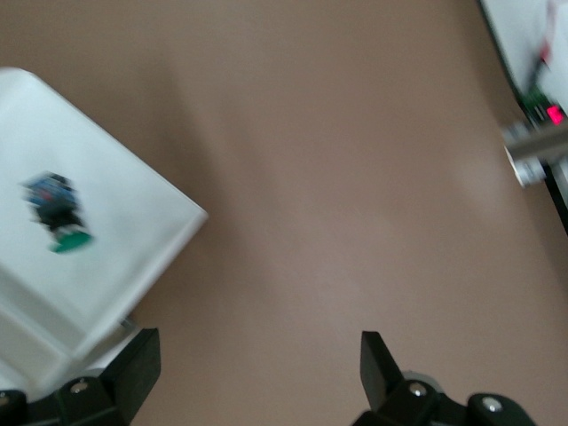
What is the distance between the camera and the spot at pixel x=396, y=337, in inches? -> Approximately 18 inches.
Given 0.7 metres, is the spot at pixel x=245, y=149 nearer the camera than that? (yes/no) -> yes
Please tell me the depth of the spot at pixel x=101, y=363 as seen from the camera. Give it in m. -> Maybe 0.40 metres.
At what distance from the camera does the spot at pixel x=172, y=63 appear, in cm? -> Roughly 47 centimetres.
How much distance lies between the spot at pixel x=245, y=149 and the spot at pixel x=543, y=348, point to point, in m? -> Roughly 0.50 metres.
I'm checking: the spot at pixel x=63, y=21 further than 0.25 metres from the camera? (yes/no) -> yes
